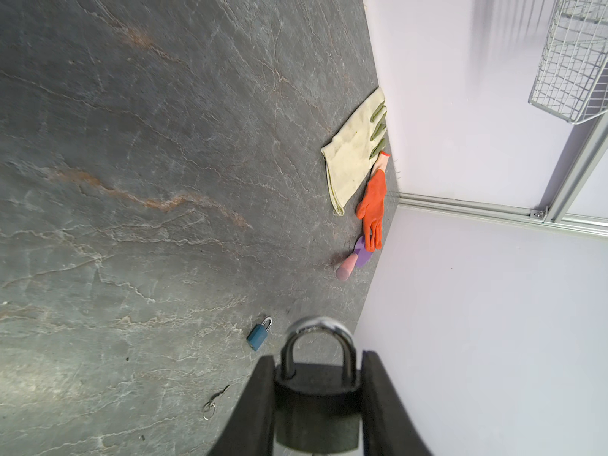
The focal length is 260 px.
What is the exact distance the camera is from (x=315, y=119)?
14.75 inches

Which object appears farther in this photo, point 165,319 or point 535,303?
point 535,303

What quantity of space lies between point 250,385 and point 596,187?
82.7 centimetres

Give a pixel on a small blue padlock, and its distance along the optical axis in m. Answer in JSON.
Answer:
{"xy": [258, 335], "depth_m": 0.343}

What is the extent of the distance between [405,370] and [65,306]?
2.276 ft

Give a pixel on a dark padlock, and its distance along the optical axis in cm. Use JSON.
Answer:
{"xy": [315, 398], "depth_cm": 8.4}

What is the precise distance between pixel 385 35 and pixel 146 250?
532 mm

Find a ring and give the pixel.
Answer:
[213, 401]

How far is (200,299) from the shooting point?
27.0 centimetres

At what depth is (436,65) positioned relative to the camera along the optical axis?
0.490 m

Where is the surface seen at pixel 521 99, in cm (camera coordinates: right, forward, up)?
(42.1, 47.6, 23.3)

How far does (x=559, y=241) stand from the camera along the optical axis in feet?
2.107

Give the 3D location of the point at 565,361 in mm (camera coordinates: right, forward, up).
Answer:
(573, 543, -273)

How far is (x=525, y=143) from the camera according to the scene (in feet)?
1.779

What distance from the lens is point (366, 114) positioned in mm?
482

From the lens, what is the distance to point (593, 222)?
0.613m

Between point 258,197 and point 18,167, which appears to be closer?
point 18,167

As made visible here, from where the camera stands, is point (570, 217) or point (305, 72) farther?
point (570, 217)

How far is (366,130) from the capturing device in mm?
489

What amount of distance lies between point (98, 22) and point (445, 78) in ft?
1.835
